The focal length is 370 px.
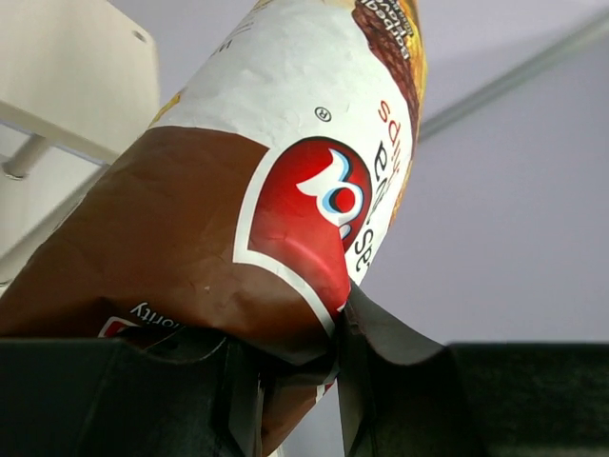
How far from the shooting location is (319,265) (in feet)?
0.303

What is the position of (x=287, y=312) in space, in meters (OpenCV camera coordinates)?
(-0.004, 0.019, 0.088)

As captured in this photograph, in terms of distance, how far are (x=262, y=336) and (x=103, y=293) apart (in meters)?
0.035

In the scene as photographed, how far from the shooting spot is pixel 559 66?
73.5 centimetres

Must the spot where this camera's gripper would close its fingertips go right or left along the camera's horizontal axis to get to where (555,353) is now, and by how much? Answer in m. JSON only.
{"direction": "right", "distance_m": 0.025}

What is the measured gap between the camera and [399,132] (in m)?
0.139

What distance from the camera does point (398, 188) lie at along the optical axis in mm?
146

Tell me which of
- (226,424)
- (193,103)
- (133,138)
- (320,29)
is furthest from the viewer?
(133,138)

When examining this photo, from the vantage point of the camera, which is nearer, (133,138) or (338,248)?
(338,248)

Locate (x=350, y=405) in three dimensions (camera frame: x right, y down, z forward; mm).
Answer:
(10, 38, 80)

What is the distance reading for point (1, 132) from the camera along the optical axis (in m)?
0.590

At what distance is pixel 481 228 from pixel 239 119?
0.737 metres

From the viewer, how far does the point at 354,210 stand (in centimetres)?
11.1

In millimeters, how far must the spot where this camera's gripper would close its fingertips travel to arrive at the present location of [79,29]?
329

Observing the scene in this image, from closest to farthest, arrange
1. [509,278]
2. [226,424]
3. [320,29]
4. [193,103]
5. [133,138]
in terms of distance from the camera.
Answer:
[226,424]
[193,103]
[320,29]
[133,138]
[509,278]

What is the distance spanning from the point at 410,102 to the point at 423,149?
2.506 ft

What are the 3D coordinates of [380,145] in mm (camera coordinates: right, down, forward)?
(25, -29, 124)

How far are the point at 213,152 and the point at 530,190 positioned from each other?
2.508ft

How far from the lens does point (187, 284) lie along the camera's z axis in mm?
79

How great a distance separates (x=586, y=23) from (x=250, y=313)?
2.904ft

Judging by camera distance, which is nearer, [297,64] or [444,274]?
[297,64]

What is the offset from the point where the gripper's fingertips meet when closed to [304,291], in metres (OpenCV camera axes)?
(0.001, -0.005, -0.059)

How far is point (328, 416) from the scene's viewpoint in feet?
2.610

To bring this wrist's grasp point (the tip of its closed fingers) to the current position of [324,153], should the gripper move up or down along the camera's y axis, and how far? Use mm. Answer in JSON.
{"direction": "up", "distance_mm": 41}

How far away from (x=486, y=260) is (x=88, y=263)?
0.751 meters

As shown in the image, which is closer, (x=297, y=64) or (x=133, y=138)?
(x=297, y=64)

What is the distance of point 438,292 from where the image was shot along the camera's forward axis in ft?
2.455
